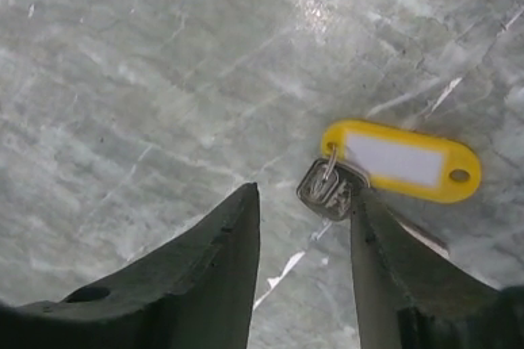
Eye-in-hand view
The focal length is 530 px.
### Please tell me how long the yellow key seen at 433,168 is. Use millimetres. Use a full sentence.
The physical length of the yellow key seen at 433,168 comes to roughly 49mm.

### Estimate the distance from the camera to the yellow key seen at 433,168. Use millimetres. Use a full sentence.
By my estimate, the yellow key seen at 433,168 is 161mm from the camera.

